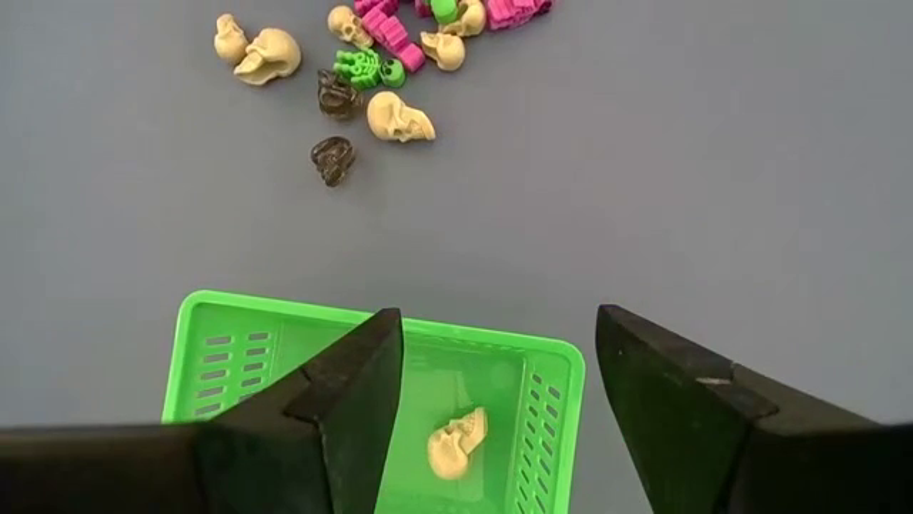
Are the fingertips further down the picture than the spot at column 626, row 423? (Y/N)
N.
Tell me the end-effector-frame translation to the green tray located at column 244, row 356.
The fingertips will meet the green tray located at column 244, row 356 after a gripper-frame move of 10.5 centimetres left, 5.9 centimetres down and 8.2 centimetres forward.
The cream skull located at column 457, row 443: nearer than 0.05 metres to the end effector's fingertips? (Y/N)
N.
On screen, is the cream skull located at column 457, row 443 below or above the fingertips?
In the camera image, the cream skull located at column 457, row 443 is below the fingertips.
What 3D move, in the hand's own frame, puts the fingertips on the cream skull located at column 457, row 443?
Move the gripper 0.9 centimetres left, 9.0 centimetres down and 6.2 centimetres forward.
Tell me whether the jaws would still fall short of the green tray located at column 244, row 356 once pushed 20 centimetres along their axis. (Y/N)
N.
